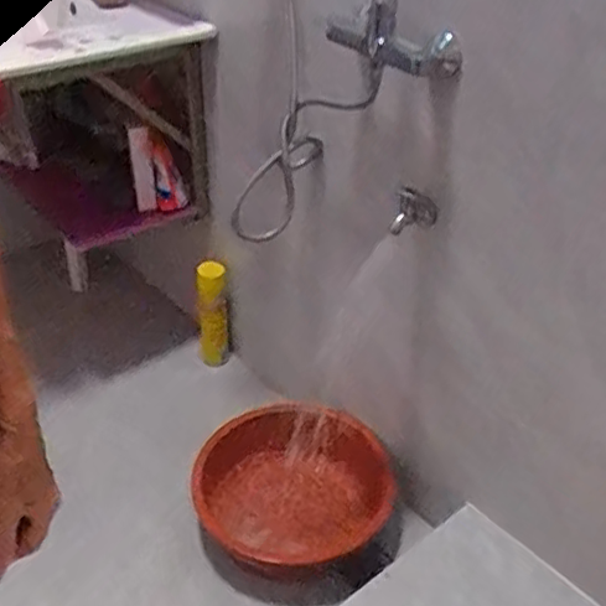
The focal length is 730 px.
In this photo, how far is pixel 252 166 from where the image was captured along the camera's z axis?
57.59 inches

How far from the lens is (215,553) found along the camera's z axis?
137.1cm

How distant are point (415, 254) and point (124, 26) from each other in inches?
34.31

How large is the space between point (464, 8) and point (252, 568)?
1014 mm

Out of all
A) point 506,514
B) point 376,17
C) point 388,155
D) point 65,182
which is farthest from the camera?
point 65,182

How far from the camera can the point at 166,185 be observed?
1551 mm

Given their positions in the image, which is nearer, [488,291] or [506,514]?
[488,291]

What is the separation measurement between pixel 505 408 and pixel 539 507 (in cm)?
19.5

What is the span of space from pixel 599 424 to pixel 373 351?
1.433ft

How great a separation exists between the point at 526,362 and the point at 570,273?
193 millimetres

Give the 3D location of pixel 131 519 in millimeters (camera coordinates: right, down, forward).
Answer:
(-327, 415, 1404)

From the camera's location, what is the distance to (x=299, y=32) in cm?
120.5

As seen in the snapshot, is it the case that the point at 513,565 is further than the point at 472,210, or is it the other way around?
the point at 513,565

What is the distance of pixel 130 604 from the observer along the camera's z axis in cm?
126.1

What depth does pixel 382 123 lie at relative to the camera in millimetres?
1112

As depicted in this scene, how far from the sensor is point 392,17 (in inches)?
38.40

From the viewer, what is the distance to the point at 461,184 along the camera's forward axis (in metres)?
1.046

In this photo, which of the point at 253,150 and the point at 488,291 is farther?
the point at 253,150

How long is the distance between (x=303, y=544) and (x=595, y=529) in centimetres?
52.4

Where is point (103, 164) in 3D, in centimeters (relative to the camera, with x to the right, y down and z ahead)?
(-42.7, -29.7, 157.0)

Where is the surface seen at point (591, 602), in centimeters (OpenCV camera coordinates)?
(46.6, 48.4, 116.6)

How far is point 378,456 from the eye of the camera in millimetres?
1416

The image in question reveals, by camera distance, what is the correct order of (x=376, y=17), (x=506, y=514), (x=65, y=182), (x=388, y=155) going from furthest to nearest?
(x=65, y=182)
(x=506, y=514)
(x=388, y=155)
(x=376, y=17)
